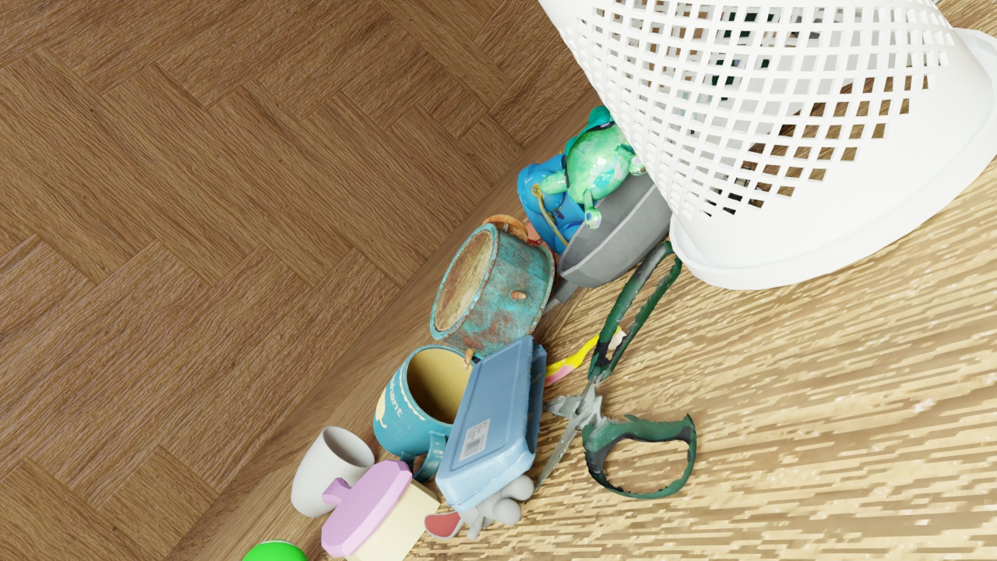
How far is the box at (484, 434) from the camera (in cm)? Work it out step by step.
Edges: (526, 335), (467, 510)
Real size ≈ 12.9 cm
Size in the image = √((526 − 467)² + (510 − 335)²) = 185 px
Focal length ≈ 710 px
Depth = focal length × real size / size in the image = 710 × 12.9 / 185 = 49.5 cm
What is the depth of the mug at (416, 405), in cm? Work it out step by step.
Edges: (458, 351), (415, 479)
Real size ≈ 12.6 cm
Size in the image = √((458 − 415)² + (479 − 351)²) = 135 px
Depth = focal length × real size / size in the image = 710 × 12.6 / 135 = 66.3 cm
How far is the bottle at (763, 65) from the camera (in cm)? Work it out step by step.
Edges: (756, 12), (749, 150)
Real size ≈ 11.5 cm
Size in the image = √((756 − 749)² + (150 − 12)²) = 138 px
Depth = focal length × real size / size in the image = 710 × 11.5 / 138 = 59.2 cm
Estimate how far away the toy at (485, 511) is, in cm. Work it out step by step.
Edges: (427, 531), (534, 486)
Real size ≈ 7.4 cm
Size in the image = √((534 − 427)² + (531 − 486)²) = 116 px
Depth = focal length × real size / size in the image = 710 × 7.4 / 116 = 45.3 cm
